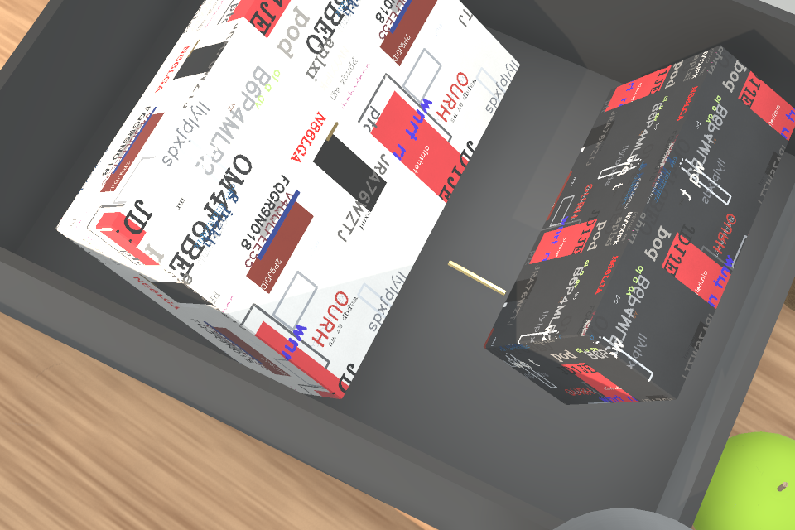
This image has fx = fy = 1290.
From this vantage point, how far off is the box at (645, 233), in cm? Leave out the unit.
63.0
i need the depth for the spot at pixel (728, 266)
I need it in cm. Leave out the unit.
65.1
Guess how far the spot at pixel (299, 437) is from the lens. I need it in cm. Leave out the unit.
64.8
